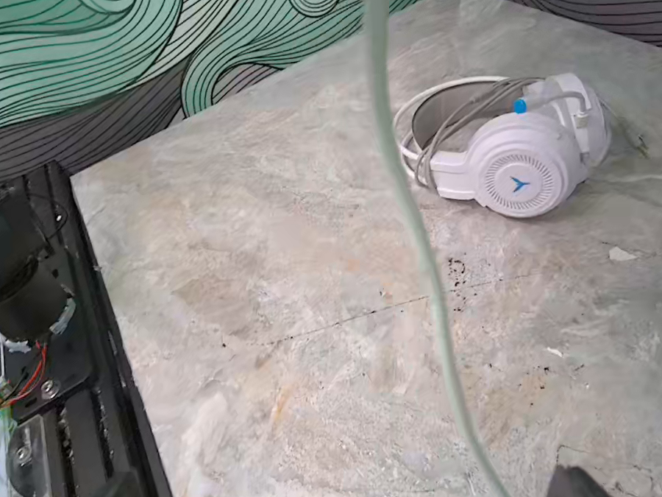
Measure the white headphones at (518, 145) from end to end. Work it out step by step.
Actual span ≈ 22.6 cm
Opposite edges: (399, 149), (609, 143)
Span in the image = sqrt((609 - 399)^2 + (149 - 143)^2) = 210 px
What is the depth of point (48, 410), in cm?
42.9
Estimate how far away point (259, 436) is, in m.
0.38
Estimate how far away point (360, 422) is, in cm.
37.3
